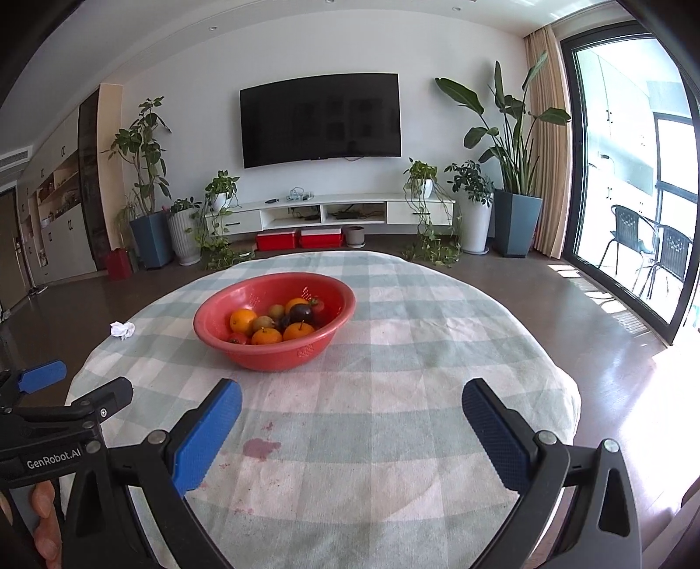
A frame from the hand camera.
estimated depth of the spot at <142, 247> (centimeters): 201
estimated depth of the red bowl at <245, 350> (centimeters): 23
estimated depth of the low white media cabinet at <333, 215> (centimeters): 217
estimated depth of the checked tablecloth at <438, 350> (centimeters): 31
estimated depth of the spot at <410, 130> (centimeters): 188
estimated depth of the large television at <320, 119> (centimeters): 183
